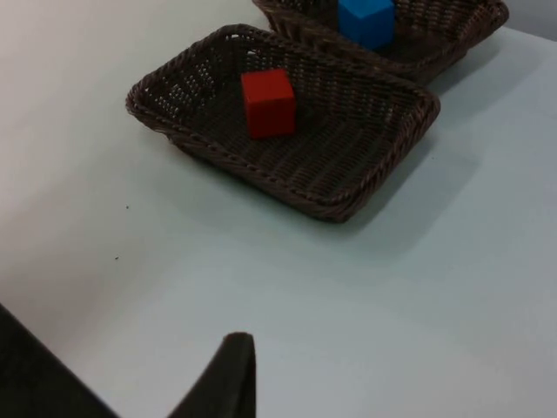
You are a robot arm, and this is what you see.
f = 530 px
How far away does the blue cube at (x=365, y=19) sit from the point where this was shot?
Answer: 62.5 cm
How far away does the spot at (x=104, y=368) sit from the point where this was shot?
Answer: 42.5 cm
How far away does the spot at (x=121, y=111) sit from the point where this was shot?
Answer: 65.1 cm
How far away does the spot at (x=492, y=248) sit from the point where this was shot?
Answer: 47.5 cm
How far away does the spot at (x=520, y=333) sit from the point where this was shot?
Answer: 41.9 cm
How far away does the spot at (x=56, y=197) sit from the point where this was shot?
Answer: 56.0 cm
